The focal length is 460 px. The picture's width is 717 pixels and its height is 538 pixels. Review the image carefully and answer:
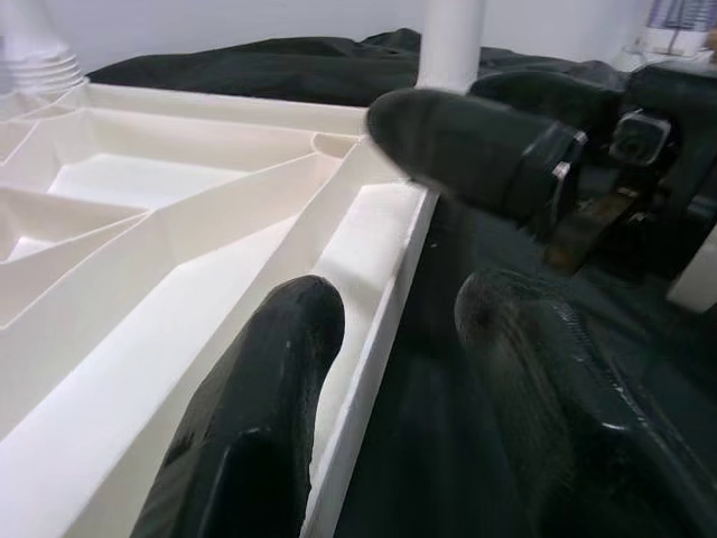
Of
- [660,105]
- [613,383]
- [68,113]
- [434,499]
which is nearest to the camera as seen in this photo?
[613,383]

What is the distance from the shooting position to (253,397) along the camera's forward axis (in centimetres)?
6.0

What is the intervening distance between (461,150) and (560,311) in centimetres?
5.4

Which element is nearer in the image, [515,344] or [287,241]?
[515,344]

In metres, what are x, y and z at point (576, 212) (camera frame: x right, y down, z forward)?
(0.056, -0.015, 0.120)

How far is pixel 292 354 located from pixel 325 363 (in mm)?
17

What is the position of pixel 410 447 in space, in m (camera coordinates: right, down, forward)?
(0.018, 0.067, 0.171)

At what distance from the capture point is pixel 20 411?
0.149m

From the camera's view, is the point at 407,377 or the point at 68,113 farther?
the point at 68,113

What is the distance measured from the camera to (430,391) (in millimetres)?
188

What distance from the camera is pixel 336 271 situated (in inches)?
7.92

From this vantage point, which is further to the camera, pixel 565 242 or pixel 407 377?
pixel 407 377

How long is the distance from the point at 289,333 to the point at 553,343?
0.128 feet

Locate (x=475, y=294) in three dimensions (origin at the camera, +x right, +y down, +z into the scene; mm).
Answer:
(23, 5, 92)

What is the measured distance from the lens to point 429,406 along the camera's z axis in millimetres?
183

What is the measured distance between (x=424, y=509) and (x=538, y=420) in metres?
0.108

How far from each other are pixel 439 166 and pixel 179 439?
8.7cm

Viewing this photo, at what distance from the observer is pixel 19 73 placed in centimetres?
30.2

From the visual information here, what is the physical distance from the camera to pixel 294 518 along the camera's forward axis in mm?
65

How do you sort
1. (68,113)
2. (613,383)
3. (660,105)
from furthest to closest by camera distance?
1. (68,113)
2. (660,105)
3. (613,383)

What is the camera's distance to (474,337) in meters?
0.088

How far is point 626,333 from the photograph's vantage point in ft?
0.746

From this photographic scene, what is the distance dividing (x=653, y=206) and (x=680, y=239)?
10 millimetres
